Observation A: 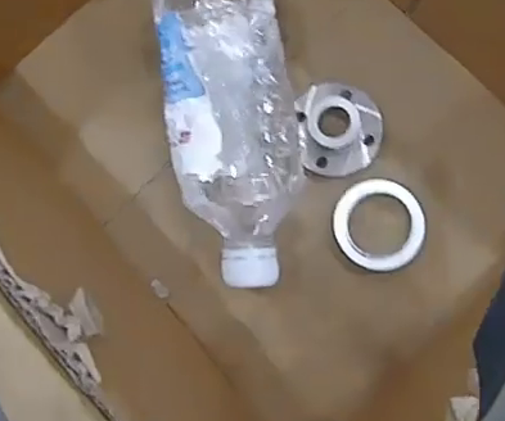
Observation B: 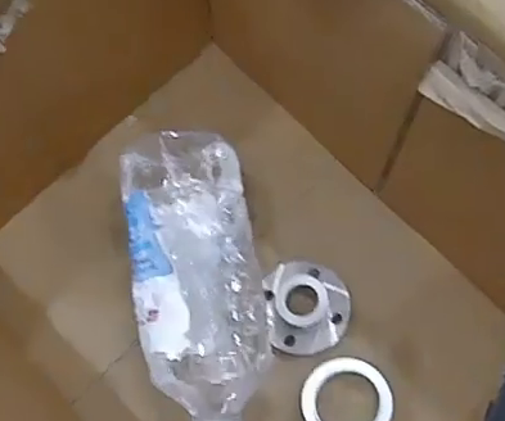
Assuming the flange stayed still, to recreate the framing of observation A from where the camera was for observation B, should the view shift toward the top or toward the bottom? Toward the bottom
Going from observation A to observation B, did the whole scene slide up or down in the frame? Down
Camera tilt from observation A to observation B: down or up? Up
